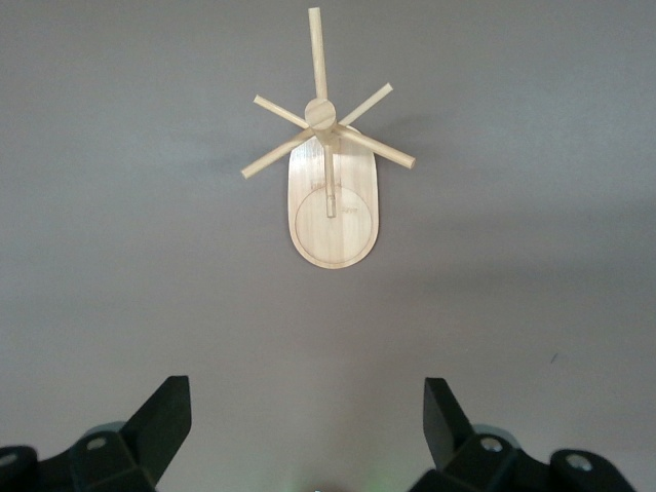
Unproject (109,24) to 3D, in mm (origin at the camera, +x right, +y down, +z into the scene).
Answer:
(-321, -326, 587)

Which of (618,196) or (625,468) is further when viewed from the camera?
(625,468)

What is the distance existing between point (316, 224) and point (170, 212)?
9.12 inches

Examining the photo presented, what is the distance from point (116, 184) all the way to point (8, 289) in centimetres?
26.2

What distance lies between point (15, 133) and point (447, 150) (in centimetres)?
66.3

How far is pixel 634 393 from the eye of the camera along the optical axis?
647 mm

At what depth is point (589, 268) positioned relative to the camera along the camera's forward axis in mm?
617

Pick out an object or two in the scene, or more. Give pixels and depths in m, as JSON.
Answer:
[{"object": "rack", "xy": [331, 191], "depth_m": 0.601}]

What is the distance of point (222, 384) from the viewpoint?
67.3 centimetres

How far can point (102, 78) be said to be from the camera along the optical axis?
0.600 m

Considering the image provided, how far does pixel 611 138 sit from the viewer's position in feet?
1.919

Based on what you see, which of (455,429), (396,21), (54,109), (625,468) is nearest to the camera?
(455,429)

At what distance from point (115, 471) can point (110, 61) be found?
0.663 meters

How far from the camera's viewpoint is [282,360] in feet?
2.170

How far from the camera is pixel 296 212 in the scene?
0.612m

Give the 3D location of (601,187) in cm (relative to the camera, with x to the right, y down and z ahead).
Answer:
(41.5, -8.9, 59.7)

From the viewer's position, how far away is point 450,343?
64.6 cm

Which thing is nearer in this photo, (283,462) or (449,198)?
(449,198)
